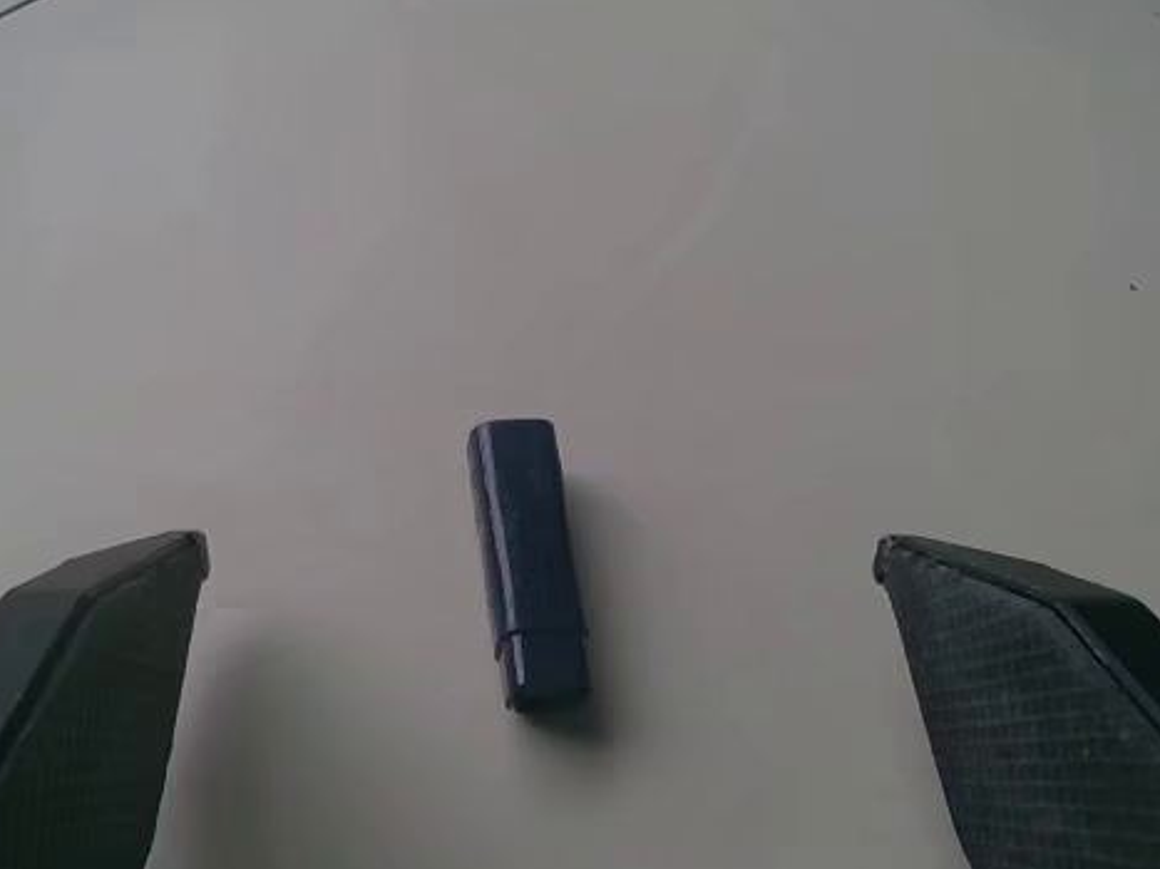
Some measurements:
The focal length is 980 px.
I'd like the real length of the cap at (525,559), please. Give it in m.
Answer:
0.033 m.
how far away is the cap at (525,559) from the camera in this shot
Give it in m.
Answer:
0.106 m.
